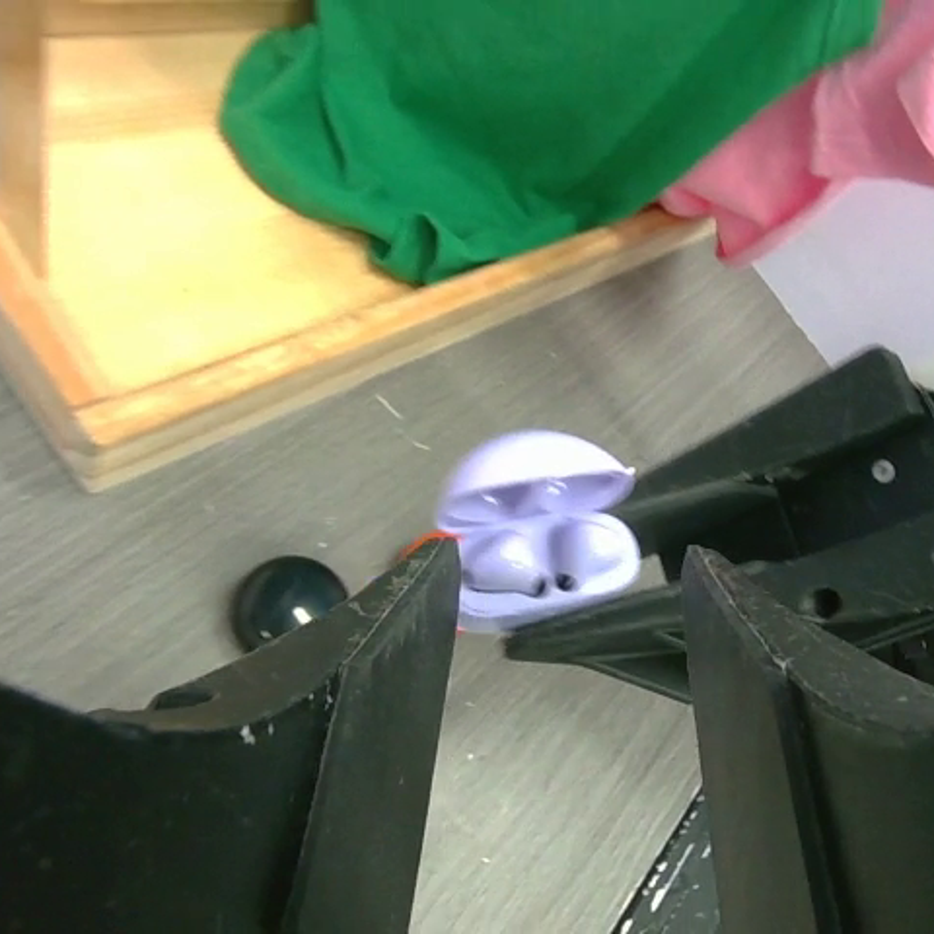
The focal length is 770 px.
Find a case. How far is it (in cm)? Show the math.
Position in the image: (528, 501)
Edges: (518, 432), (563, 611)
Apparent span = sqrt((563 - 518)^2 + (611 - 432)^2) = 185 px
Actual span ≈ 4.2 cm
Depth = focal length * actual span / apparent span = 770 * 4.2 / 185 = 17.5 cm
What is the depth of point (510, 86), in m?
0.408
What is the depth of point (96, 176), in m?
0.356
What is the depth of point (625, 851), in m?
0.374
